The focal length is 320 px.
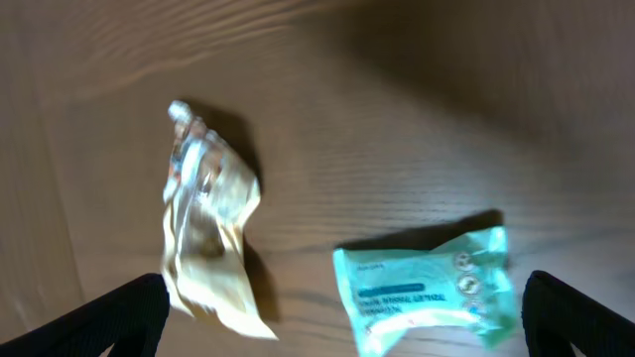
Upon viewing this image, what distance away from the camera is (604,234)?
203 millimetres

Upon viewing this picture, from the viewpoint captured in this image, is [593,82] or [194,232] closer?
[593,82]

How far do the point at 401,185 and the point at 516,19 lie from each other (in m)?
0.133

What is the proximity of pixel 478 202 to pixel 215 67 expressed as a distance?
255 millimetres

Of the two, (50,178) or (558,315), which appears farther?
(50,178)

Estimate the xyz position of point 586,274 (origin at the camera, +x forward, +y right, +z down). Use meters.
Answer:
(0.209, 0.176, 0.063)

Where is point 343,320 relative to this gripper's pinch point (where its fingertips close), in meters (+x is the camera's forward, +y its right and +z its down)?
(0.191, 0.022, 0.092)

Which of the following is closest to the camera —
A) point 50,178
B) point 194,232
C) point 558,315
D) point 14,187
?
point 558,315

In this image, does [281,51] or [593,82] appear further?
[281,51]

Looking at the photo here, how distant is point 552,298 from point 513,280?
0.179m

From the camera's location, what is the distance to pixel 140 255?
38.3cm

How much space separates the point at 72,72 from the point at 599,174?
1.728ft

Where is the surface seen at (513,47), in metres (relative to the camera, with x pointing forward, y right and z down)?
(0.208, 0.126, -0.086)

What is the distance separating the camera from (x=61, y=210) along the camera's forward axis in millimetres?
436

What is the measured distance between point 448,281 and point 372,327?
0.210 feet

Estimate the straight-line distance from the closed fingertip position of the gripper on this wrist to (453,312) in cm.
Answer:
15.3

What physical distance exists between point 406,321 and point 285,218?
13.4cm

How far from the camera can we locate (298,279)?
298 millimetres

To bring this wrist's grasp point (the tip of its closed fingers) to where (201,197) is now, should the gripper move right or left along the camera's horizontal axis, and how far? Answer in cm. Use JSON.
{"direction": "left", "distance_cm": 10.0}

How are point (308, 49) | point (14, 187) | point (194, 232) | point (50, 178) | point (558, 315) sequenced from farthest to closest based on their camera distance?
point (14, 187), point (50, 178), point (194, 232), point (308, 49), point (558, 315)

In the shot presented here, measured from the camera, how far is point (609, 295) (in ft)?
0.676

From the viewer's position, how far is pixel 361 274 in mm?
241

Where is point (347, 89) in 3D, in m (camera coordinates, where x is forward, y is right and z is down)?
(0.256, 0.022, -0.071)

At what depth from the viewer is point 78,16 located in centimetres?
36.9

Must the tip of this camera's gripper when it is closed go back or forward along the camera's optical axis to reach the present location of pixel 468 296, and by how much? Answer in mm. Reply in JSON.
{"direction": "forward", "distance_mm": 106}

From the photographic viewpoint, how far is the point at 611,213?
0.656ft

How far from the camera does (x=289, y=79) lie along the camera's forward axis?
27.5 cm
